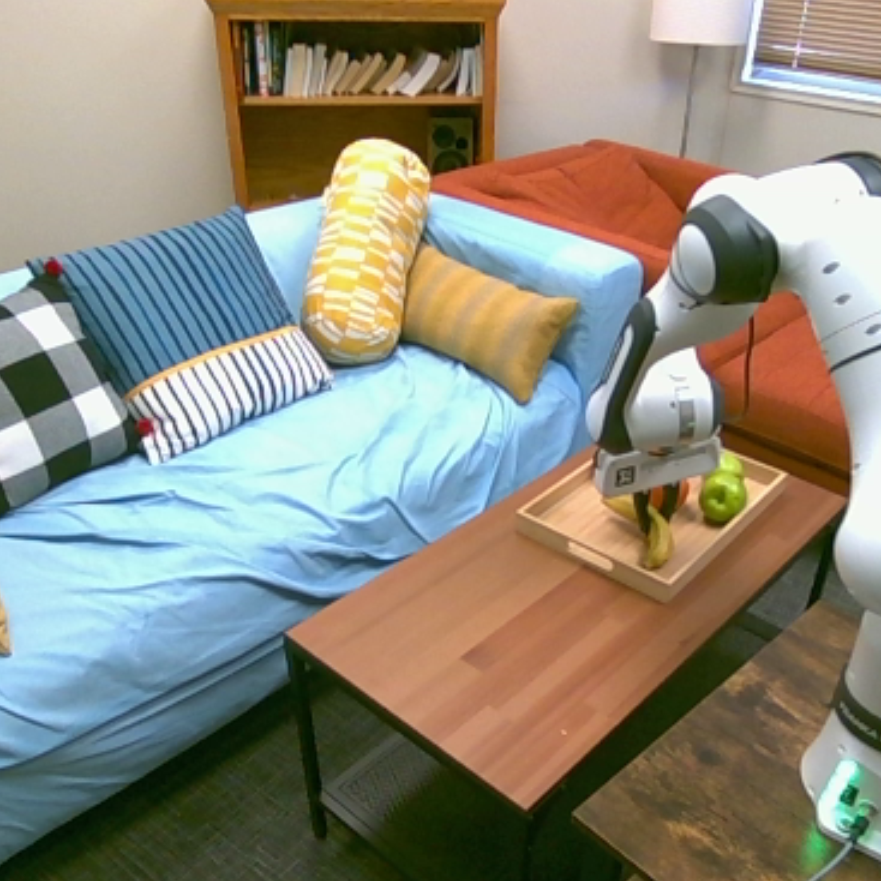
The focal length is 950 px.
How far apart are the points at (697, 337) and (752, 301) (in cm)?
7.5
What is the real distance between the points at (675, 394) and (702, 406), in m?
0.038
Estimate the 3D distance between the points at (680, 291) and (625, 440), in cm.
22.4
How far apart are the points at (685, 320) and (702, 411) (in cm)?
19.0
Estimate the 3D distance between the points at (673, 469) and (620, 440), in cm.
23.0
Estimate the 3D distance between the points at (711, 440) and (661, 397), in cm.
21.7
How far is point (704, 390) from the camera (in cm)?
125.5
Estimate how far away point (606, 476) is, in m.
1.413
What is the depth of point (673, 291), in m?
1.098
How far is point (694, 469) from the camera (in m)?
1.459
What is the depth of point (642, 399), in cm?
120.0
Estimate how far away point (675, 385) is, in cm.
125.8
